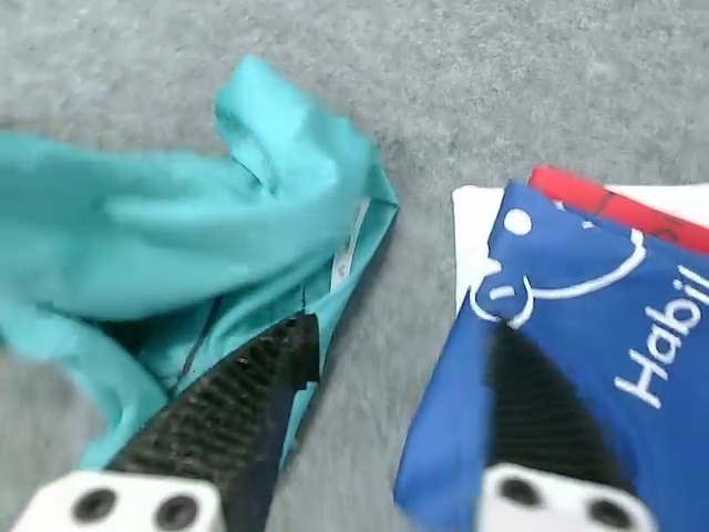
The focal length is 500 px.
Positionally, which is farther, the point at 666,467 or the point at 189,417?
the point at 666,467

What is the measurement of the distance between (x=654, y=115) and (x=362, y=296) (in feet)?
0.618

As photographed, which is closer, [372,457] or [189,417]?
[189,417]

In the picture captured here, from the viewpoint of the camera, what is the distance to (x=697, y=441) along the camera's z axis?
207 mm

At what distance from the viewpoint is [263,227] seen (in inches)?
8.98

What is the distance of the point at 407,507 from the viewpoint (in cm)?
21.9

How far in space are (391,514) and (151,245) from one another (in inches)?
6.90

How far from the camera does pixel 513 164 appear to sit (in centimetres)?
27.6

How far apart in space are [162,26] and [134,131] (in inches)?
2.59

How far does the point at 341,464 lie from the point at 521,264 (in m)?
0.134

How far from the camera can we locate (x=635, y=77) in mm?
281

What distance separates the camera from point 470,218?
0.257m

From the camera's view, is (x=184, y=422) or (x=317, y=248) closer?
(x=184, y=422)

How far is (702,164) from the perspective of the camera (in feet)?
0.894

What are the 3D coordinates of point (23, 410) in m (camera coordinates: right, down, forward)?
(-0.171, 0.080, 0.265)

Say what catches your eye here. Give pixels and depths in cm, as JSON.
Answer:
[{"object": "folded blue shirt", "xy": [576, 366], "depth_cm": 21.3}]

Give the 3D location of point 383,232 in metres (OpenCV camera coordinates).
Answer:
(0.019, -0.014, 0.267)

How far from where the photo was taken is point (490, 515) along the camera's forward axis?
0.241 feet
